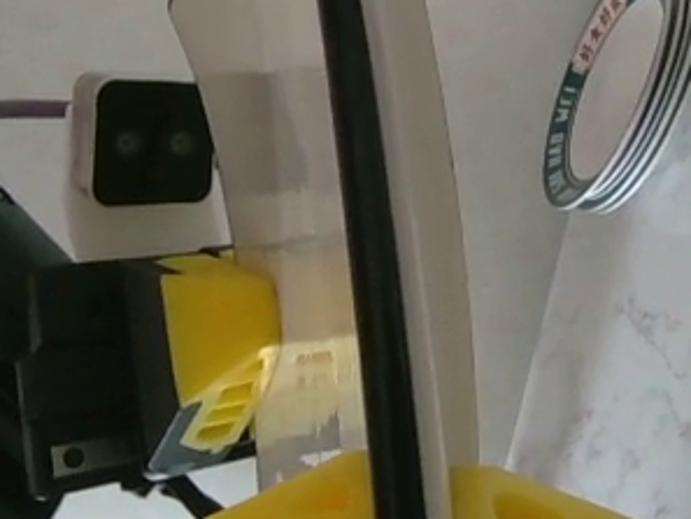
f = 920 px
farther of the surface at x=187, y=357 and the surface at x=650, y=361: the surface at x=650, y=361
farther of the surface at x=633, y=352 and the surface at x=22, y=26: the surface at x=22, y=26
viewer distance to the surface at x=652, y=294: 53.4 centimeters
distance between the surface at x=650, y=361 and the surface at x=22, y=26: 55.4 centimeters
